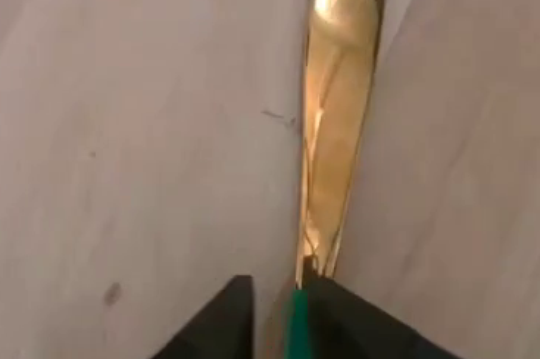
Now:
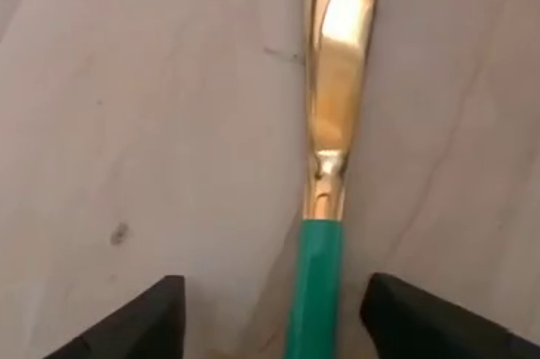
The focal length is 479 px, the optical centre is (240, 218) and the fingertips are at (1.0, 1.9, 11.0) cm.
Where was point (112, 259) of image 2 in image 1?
[105, 319]
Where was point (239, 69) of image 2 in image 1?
[236, 134]
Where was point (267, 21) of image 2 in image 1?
[264, 80]
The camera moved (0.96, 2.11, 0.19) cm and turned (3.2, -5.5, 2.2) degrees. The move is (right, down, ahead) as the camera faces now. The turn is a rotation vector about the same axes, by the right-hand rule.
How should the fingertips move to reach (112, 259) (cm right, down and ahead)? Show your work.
In image 1: (105, 319)
Lens distortion: small
Without the rotation = (105, 319) rotated by (-3.2, 5.5, -2.2) degrees = (156, 349)
Shift in y = 349 - 259 = 90 px
Pixels from centre = 349 - 218 = 131 px
Depth = (focal length · move down - pixels from centre · move ahead) / shift = (479 · 2.11 - 131 · 0.19) / 90 = (1010.69 - 24.89) / 90 = 985.8 / 90 = 11.0 cm
Right of the camera = (x - centre x) · depth / focal length = (112 - 240) · 11.0 / 479 = -2.9 cm
Down from the camera = (y - centre y) · depth / focal length = (259 - 218) · 11.0 / 479 = 0.9 cm
Offset = (right, down, depth) - fingertips = (-2.9, 0.9, 11.0) - (1.0, 1.9, 11.0) = (-3.9, -1.0, 0.0) cm
Between the fingers? maybe
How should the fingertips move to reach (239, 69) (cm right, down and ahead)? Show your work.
In image 1: (236, 134)
Lens distortion: small
Without the rotation = (236, 134) rotated by (-3.2, 5.5, -2.2) degrees = (279, 160)
Shift in y = 160 - 69 = 91 px
Pixels from centre = 160 - 218 = -58 px
Depth = (focal length · move down - pixels from centre · move ahead) / shift = (479 · 2.11 - (-58) · 0.19) / 91 = (1010.69 - (-11.02)) / 91 = 1021.71 / 91 = 11.2 cm
Right of the camera = (x - centre x) · depth / focal length = (239 - 240) · 11.2 / 479 = 0.0 cm
Down from the camera = (y - centre y) · depth / focal length = (69 - 218) · 11.2 / 479 = -3.5 cm
Offset = (right, down, depth) - fingertips = (0.0, -3.5, 11.2) - (1.0, 1.9, 11.0) = (-1.0, -5.4, 0.2) cm
Between the fingers? no
